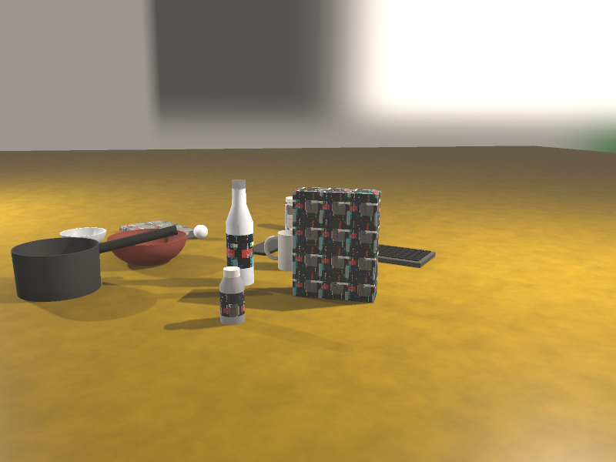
Query: I need to know if the pot at (x=67, y=269) is closer than 20 inches to the camera. True or false?
Result: false
Query: I need to know if the bottle at (x=232, y=296) is closer than 70 inches to the camera. True or false?
Result: true
Query: I need to know if the spot at pixel (x=407, y=258) is closer than 130 inches to the camera. True or false?
Result: true
